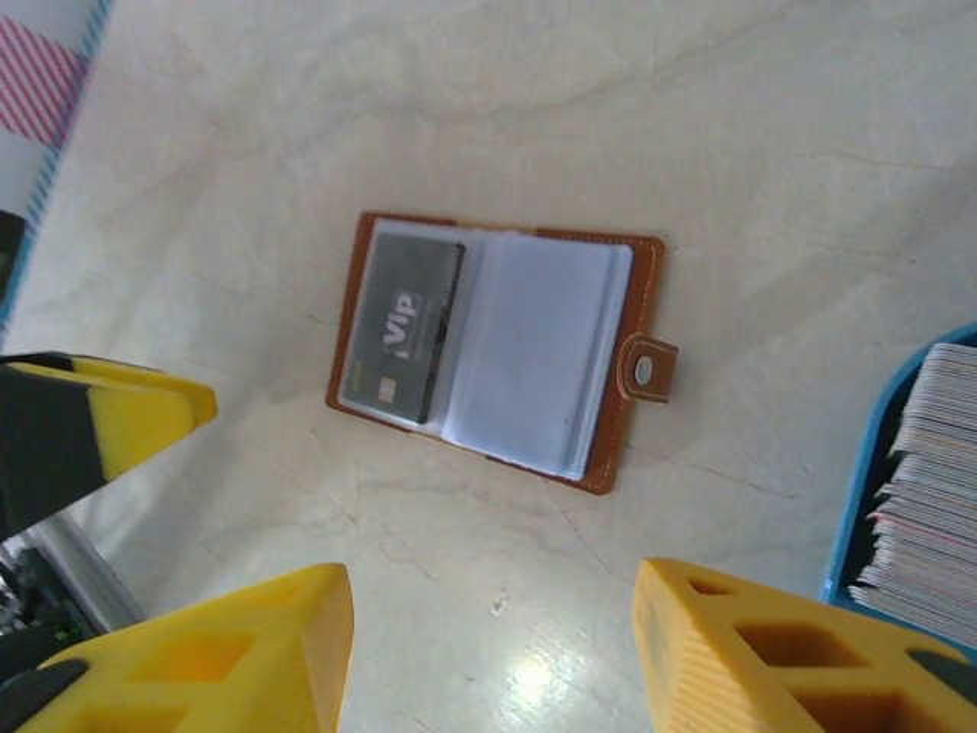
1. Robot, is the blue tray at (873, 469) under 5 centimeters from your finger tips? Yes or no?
no
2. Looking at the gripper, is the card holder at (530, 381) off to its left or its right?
Right for the card holder at (530, 381).
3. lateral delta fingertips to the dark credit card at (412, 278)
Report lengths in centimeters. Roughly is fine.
Maybe 4 centimeters to the left.
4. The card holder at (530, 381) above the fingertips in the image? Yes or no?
Yes.
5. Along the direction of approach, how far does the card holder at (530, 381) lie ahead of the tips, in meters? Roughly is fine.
0.16 meters ahead.
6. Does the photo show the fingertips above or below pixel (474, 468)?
The fingertips appear below pixel (474, 468) in the photo.
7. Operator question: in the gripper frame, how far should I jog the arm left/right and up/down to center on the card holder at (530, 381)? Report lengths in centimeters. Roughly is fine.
Move the gripper 2 centimeters to the right and 4 centimeters down.
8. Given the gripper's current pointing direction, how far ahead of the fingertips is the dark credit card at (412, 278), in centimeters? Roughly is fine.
Estimated 21 centimeters.
